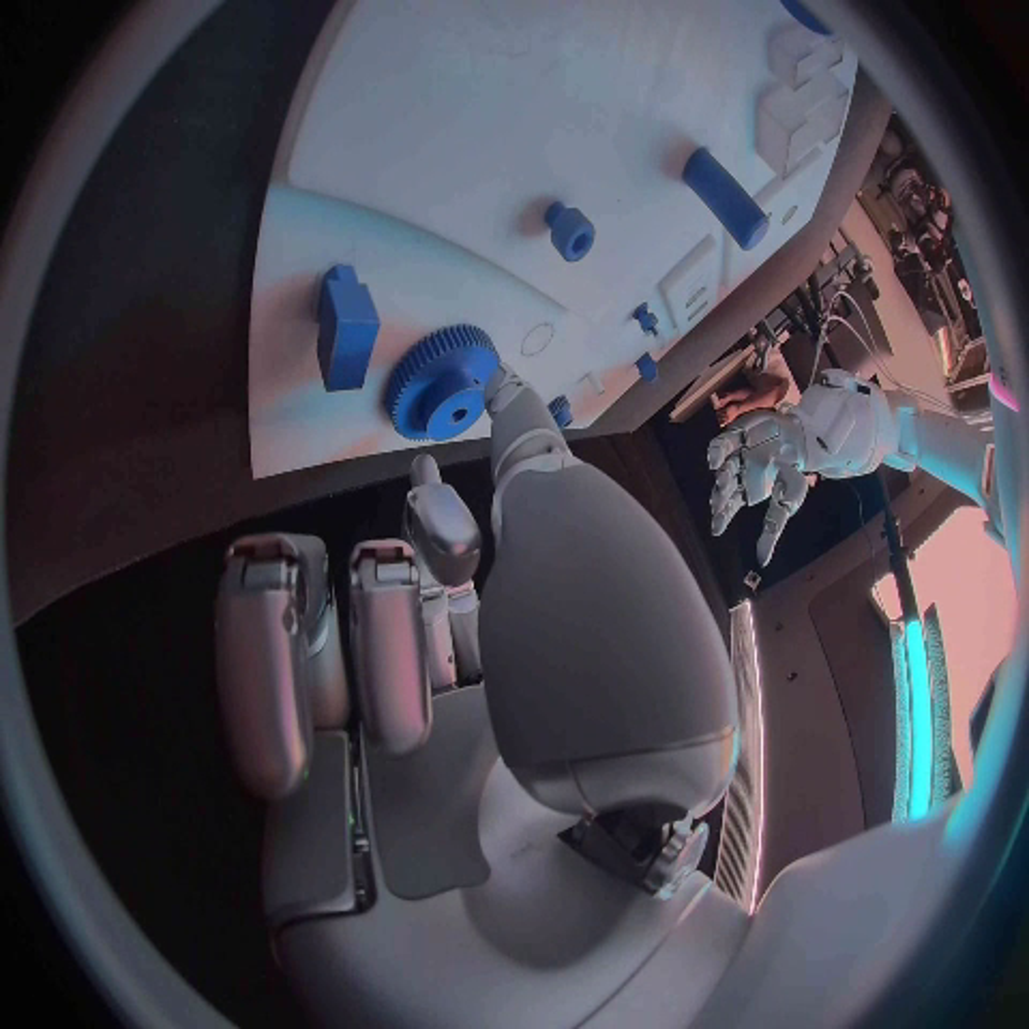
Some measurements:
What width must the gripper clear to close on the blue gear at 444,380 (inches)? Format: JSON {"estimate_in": 2.3}
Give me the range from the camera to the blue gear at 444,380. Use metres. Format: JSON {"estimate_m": 0.125}
